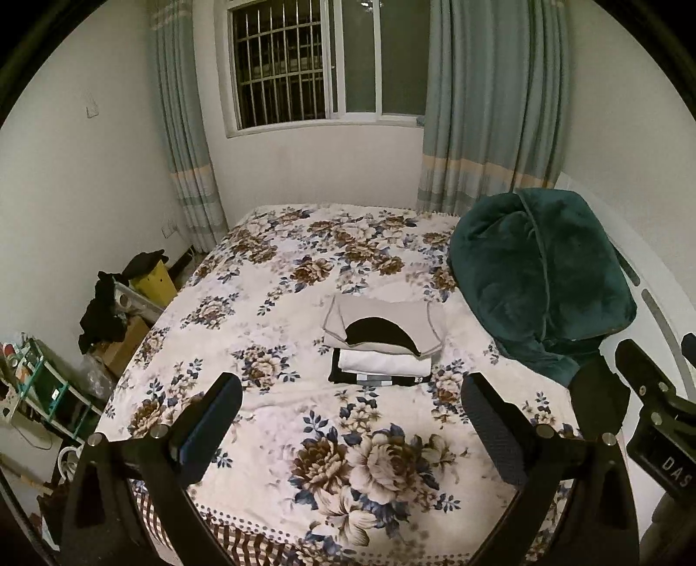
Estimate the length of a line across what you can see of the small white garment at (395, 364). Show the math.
Real size: about 22.2 cm
Edges: (338, 360), (431, 367)
Size in pixels = sqrt((431 - 338)^2 + (367 - 360)^2) = 93 px
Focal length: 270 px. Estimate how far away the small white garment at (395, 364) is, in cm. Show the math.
Depth = focal length * real size / size in pixels = 270 * 22.2 / 93 = 64.5 cm
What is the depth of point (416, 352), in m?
0.580
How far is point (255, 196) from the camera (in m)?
1.645
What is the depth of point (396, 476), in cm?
47.4
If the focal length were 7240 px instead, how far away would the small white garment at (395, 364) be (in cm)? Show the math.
Depth = focal length * real size / size in pixels = 7240 * 22.2 / 93 = 1728.3 cm
